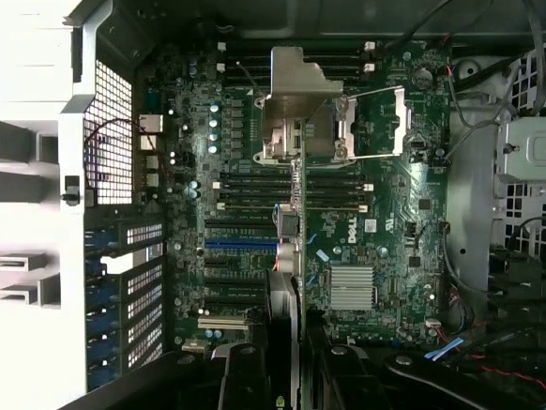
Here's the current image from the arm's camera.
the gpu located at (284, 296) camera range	5.5 in.
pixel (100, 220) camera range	10.8 in.
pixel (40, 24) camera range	16.1 in.
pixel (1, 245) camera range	16.1 in.
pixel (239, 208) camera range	14.9 in.
